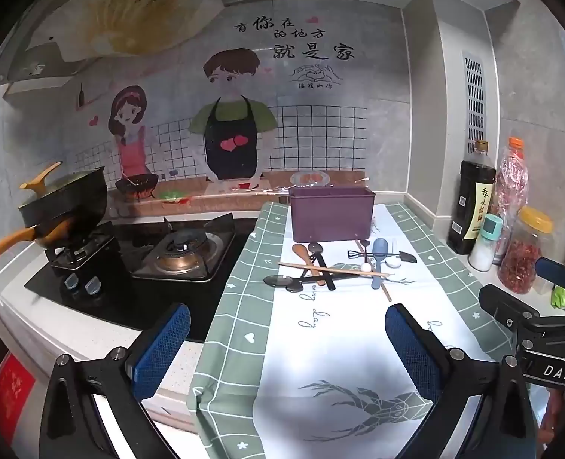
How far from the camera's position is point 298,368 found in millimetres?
237

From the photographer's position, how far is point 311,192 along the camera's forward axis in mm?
537

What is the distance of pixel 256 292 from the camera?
13.87 inches

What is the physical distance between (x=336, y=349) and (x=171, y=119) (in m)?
0.738

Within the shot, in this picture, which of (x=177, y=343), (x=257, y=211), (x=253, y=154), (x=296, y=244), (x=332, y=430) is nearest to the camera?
(x=177, y=343)

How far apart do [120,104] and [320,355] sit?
92.4 centimetres

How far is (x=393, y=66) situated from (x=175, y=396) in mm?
862

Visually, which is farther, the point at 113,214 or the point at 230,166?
the point at 113,214

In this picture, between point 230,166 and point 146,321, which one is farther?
point 230,166

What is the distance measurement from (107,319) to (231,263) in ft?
0.886

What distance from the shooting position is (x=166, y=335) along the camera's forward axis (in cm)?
8.0

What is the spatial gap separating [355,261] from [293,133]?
1.296 ft

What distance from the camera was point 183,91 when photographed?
56.4 cm

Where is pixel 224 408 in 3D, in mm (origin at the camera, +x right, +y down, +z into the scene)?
(-63, 189, 184)

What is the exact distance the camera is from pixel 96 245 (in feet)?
1.713

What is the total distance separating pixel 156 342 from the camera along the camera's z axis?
7.2 centimetres

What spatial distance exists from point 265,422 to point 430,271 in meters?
0.386

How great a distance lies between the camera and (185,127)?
0.616m

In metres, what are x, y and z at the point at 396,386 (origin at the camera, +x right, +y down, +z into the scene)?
(0.125, 0.173, 0.188)

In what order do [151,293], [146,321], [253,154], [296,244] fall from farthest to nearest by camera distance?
[253,154], [296,244], [151,293], [146,321]

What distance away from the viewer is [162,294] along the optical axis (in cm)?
36.0

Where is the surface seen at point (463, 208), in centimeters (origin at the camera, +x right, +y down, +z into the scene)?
(39.7, -4.9, 39.0)

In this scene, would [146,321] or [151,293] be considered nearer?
[146,321]
